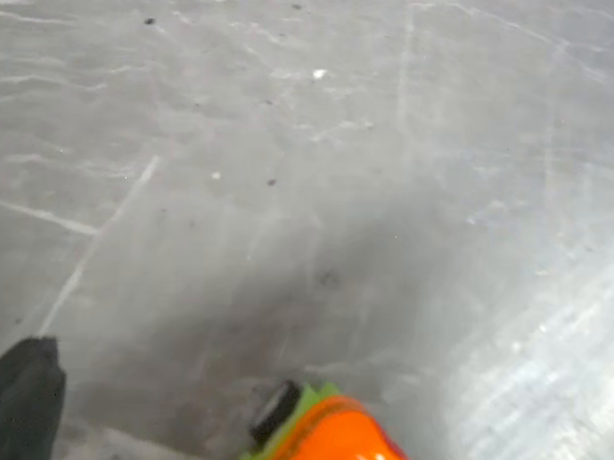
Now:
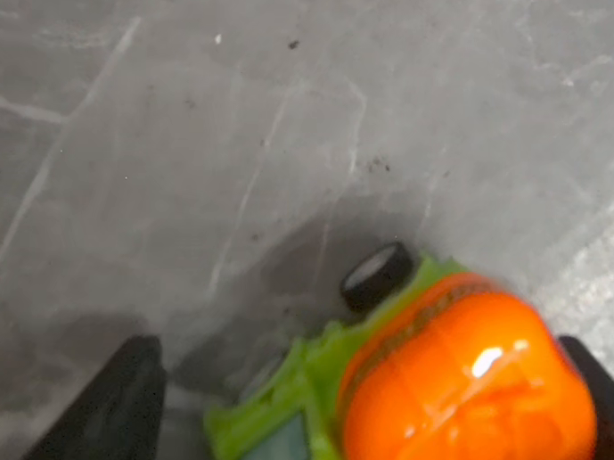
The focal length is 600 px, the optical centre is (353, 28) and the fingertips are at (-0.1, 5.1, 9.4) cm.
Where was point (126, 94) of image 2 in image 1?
[145, 215]
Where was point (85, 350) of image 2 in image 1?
[99, 416]
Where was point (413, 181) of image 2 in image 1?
[353, 291]
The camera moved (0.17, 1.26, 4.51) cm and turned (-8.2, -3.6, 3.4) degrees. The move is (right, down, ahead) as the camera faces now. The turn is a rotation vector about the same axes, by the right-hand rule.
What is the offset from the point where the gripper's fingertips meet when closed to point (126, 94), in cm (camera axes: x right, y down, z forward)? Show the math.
In image 1: (145, 215)
Lens distortion: small
Without the rotation = (145, 215) rotated by (8.2, 3.6, -3.4) degrees = (201, 132)
Parallax in x = 201 − 126 = 75 px
Pixels from centre = 201 − 353 = -152 px
Depth = (focal length × move right − pixels from centre × move ahead) ÷ parallax = (600 × 0.17 − (-152) × 4.51) ÷ 75 = (102 − (-685.52)) ÷ 75 = 787.52 ÷ 75 = 10.5 cm
Right of the camera = (x − centre x) × depth ÷ focal length = (126 − 353) × 10.5 ÷ 600 = -4.0 cm
Down from the camera = (y − centre y) × depth ÷ focal length = (94 − 28) × 10.5 ÷ 600 = 1.2 cm
From the fingertips = (right, down, depth) − fingertips = (-4.0, 1.2, 10.5) − (-0.1, 5.1, 9.4) = (-3.9, -3.9, 1.1) cm
Between the fingers? no
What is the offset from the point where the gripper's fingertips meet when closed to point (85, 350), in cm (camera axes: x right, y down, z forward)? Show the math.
In image 1: (99, 416)
Lens distortion: small
Without the rotation = (99, 416) rotated by (8.2, 3.6, -3.4) degrees = (178, 309)
Parallax in x = 178 − 85 = 93 px
Pixels from centre = 178 − 353 = -175 px
Depth = (focal length × move right − pixels from centre × move ahead) ÷ parallax = (600 × 0.17 − (-175) × 4.51) ÷ 93 = (102 − (-789.25)) ÷ 93 = 891.25 ÷ 93 = 9.6 cm
Right of the camera ≈ -4.3 cm
Down from the camera ≈ 4.8 cm
From the fingertips = (right, down, depth) − fingertips = (-4.3, 4.8, 9.6) − (-0.1, 5.1, 9.4) = (-4.2, -0.3, 0.2) cm
Between the fingers? maybe
